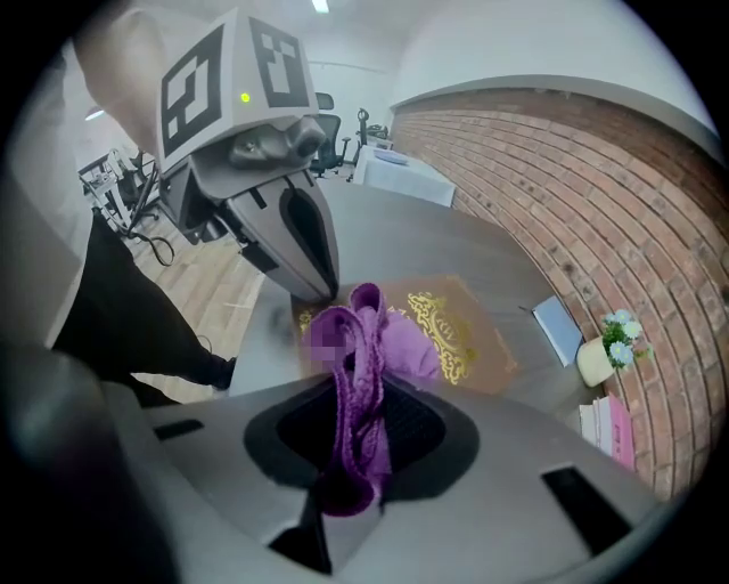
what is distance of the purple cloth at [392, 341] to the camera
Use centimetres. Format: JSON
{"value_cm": 11.5}

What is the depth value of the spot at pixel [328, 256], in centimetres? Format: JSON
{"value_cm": 14.7}

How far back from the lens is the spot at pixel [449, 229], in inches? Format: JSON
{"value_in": 17.0}

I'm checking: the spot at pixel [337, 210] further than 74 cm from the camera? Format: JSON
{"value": false}

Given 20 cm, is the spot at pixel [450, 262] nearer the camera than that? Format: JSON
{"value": false}

